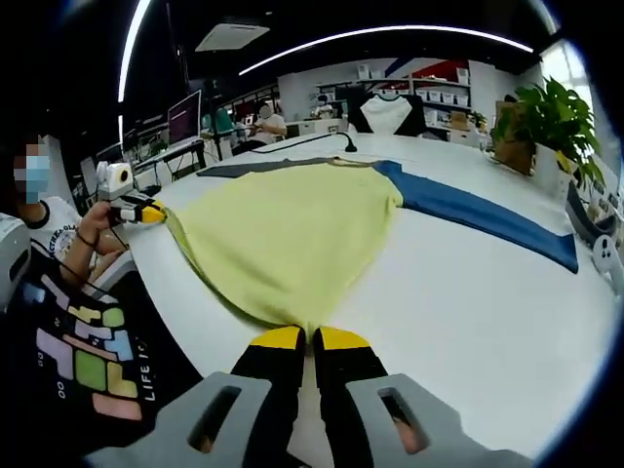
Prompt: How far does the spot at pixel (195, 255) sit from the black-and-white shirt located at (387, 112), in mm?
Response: 1215 millimeters

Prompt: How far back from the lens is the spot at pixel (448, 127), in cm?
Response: 210.9 centimeters

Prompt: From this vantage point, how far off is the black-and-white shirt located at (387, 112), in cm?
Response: 98.5 centimeters

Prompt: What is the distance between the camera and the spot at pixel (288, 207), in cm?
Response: 28.1 centimeters

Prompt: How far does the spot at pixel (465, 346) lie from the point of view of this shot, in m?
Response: 0.090 meters

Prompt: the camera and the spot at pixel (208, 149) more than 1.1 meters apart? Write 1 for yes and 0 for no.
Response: 1

